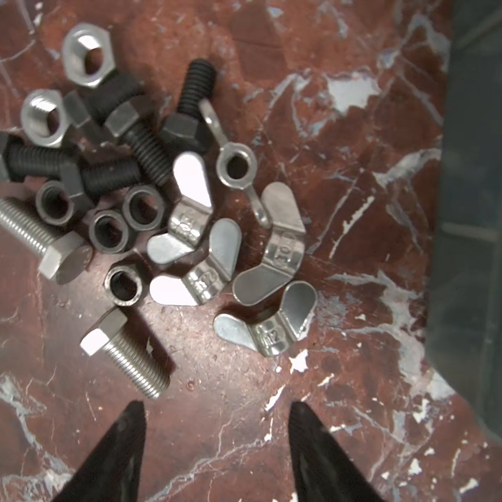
With the camera's leftward direction counted as positive, is the sideways correction the gripper needs to line up with the silver nut at <88, 37> positive or negative?
A) negative
B) positive
B
Would the silver nut at <88, 37> appear on the right or left if this photo were shown mirrored?
A) left
B) right
B
For the quickest grab of the large silver screw at <63, 252>, should the gripper parked at the right or left edge of the picture be used?
A) left
B) right
A
